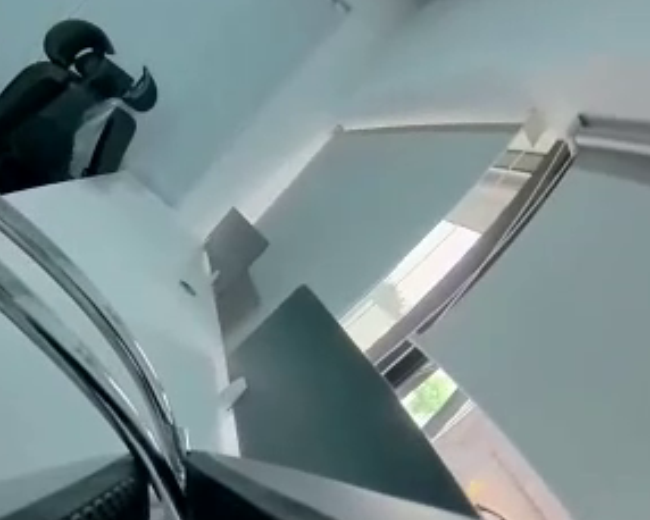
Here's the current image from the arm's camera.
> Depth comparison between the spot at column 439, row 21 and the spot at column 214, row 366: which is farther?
The spot at column 439, row 21.
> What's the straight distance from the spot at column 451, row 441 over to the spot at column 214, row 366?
24.6 inches.
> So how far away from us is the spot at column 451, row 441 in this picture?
33.5 inches.
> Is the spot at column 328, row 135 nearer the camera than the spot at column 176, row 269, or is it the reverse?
The spot at column 176, row 269.
